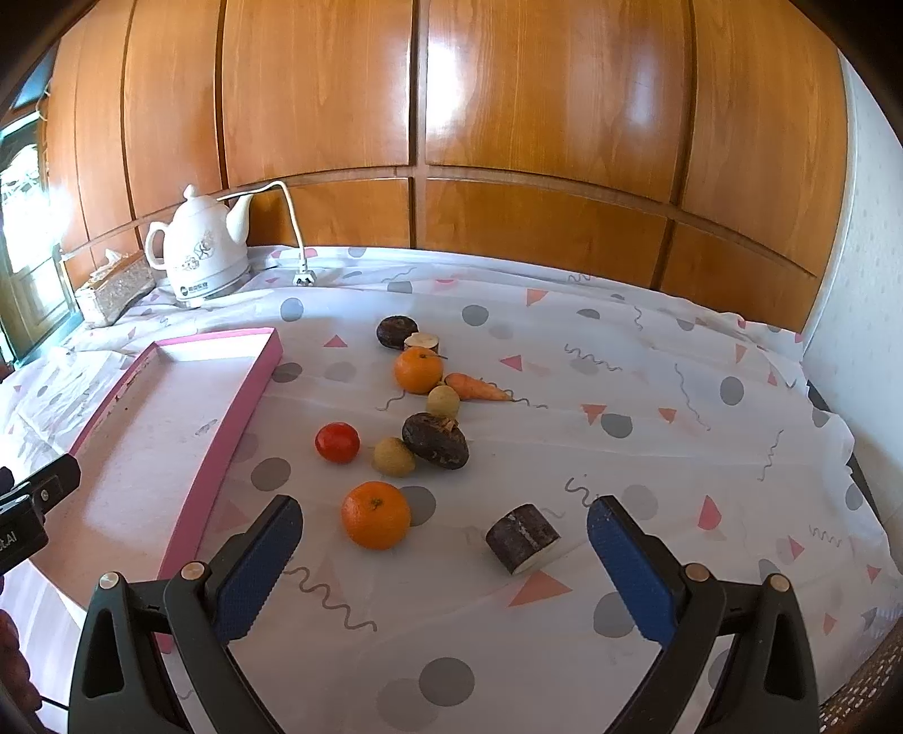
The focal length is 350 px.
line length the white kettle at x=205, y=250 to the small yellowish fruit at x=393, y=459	46.8 cm
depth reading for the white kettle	41.2 cm
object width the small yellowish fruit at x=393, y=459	2.9 cm
